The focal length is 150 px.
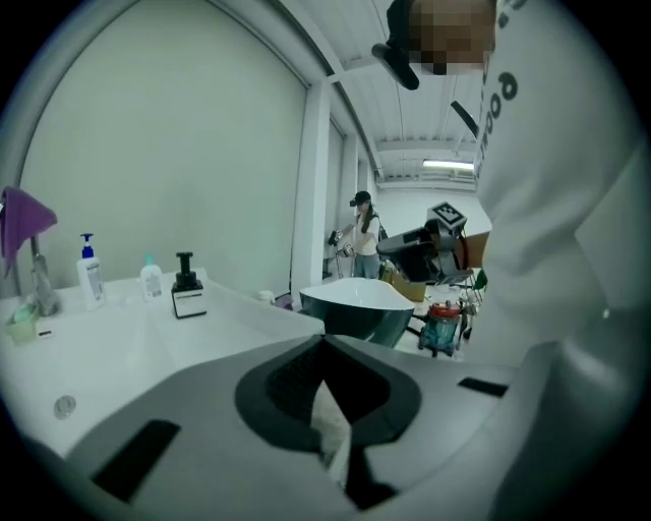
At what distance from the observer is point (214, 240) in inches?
28.17

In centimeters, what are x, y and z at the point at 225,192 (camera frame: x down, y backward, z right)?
(-38.1, -72.7, -54.8)

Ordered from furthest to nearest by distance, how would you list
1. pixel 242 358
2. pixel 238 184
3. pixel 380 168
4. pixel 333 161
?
pixel 380 168 > pixel 333 161 > pixel 238 184 > pixel 242 358

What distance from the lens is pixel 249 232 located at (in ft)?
3.135

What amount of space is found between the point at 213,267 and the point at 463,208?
4599 mm

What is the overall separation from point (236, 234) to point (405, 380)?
1.007 m

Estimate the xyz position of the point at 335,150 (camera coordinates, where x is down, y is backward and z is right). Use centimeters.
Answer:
(-150.9, -181.7, 14.8)

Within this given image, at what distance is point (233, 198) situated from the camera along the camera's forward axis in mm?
788

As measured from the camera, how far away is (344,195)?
7.018ft

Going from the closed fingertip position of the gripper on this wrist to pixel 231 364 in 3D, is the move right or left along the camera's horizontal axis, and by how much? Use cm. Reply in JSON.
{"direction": "left", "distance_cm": 5.2}

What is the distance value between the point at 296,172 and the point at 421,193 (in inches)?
133.68

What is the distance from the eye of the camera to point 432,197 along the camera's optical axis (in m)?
3.131

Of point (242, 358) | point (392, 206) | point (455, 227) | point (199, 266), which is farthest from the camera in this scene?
point (392, 206)

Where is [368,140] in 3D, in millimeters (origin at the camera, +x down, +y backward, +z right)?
(-1990, -2108, 733)

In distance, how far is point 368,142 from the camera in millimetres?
2161

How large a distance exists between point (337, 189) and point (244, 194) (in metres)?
1.536

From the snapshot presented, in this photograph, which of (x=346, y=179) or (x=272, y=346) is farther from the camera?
(x=346, y=179)

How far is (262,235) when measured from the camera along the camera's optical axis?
1.079 m

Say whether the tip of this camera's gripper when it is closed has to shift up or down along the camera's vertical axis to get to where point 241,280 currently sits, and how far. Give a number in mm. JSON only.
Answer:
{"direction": "down", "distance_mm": 72}

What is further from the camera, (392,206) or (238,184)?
(392,206)

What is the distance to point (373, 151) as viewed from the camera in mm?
2357

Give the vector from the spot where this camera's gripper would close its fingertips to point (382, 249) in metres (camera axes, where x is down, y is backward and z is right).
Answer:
(-0.075, -0.166, 0.101)

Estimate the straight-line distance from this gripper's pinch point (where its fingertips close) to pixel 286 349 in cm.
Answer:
4.1

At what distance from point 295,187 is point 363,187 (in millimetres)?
1854

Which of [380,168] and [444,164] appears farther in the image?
[380,168]

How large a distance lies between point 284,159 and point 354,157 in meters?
1.337

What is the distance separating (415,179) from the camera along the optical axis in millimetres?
3039
